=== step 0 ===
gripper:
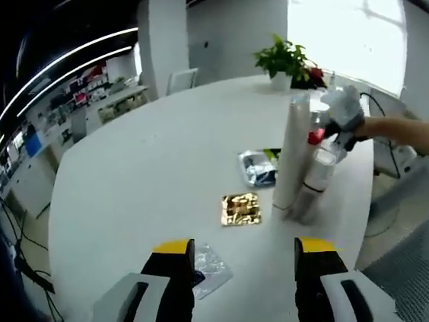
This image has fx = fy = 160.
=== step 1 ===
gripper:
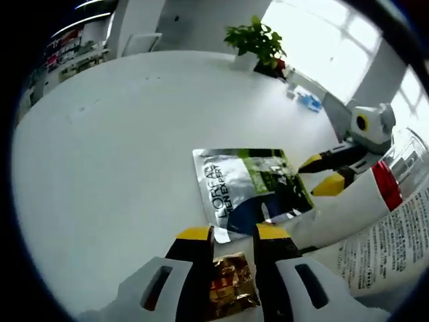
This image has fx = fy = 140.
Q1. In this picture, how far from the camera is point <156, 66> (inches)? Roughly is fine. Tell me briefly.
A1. 15 inches from the camera.

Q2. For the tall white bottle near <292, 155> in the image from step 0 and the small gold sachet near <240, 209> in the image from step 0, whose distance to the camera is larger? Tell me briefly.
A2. I'd go with the small gold sachet.

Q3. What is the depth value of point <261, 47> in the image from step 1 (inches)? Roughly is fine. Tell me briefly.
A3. Somewhere near 22 inches.

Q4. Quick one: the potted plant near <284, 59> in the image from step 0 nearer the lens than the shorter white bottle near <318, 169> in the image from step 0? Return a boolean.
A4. False

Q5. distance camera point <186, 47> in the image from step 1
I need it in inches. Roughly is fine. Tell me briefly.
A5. Close to 70 inches.

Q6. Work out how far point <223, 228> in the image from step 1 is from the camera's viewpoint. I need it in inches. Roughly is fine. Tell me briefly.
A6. Point <223, 228> in the image from step 1 sits about 5 inches away.

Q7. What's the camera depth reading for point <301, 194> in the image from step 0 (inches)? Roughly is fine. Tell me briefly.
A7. Point <301, 194> in the image from step 0 sits about 7 inches away.

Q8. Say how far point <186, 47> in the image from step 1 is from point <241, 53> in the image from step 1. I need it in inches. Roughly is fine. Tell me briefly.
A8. Somewhere around 81 inches.

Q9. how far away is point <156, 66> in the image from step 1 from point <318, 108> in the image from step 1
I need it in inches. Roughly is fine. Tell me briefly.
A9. roughly 31 inches

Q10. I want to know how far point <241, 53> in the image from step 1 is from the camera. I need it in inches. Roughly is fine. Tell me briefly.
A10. 23 inches from the camera.

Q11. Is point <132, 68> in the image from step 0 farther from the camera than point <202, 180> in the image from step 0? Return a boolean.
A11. True

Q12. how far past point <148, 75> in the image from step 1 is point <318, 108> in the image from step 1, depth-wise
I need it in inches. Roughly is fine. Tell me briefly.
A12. About 11 inches.

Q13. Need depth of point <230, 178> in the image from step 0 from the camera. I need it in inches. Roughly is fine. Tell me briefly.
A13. That's 12 inches.

